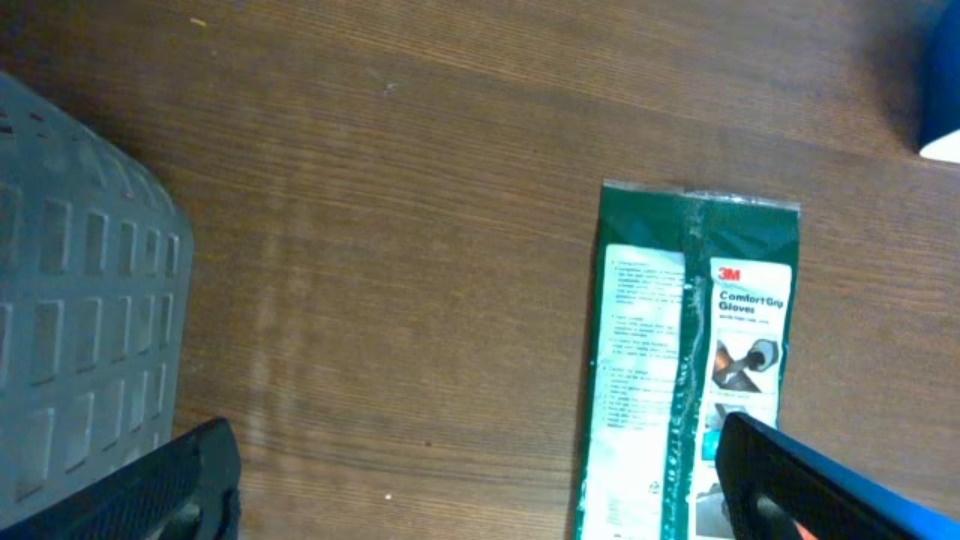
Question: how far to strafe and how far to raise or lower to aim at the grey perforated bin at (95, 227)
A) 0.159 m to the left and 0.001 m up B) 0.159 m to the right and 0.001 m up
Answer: A

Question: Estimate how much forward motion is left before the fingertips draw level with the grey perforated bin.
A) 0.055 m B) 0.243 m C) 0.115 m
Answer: C

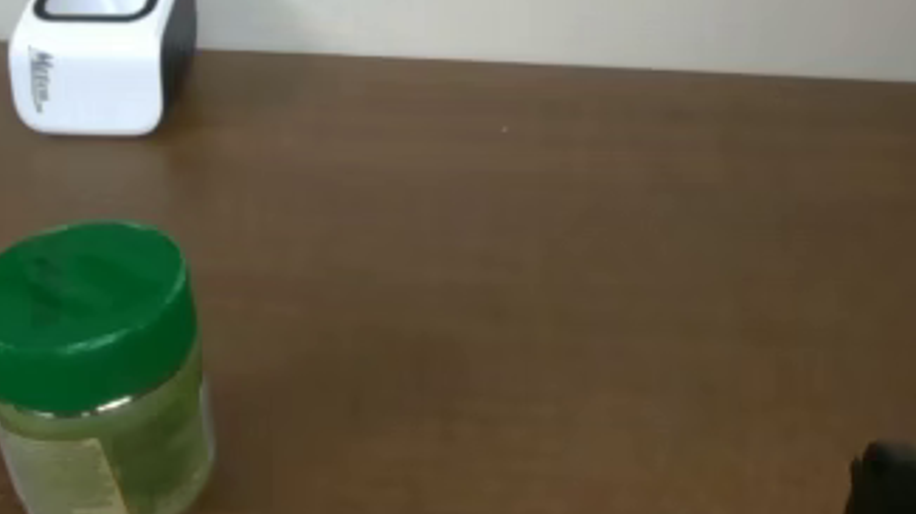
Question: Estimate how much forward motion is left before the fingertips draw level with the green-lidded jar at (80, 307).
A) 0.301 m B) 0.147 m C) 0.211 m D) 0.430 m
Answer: B

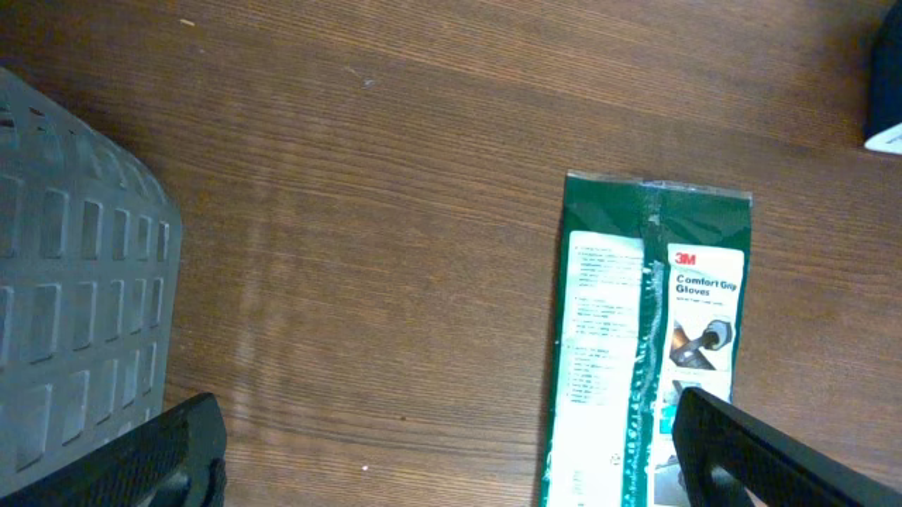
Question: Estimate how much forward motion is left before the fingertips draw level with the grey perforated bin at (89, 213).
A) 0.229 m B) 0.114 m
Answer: B

